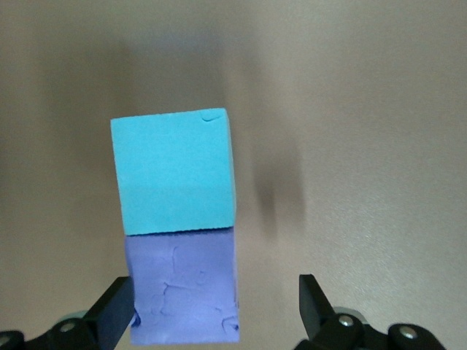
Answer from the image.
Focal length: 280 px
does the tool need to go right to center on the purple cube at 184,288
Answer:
No
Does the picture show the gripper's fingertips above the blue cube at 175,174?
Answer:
No
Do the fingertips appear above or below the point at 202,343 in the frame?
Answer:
Above
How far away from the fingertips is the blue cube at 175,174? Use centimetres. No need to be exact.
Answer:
7
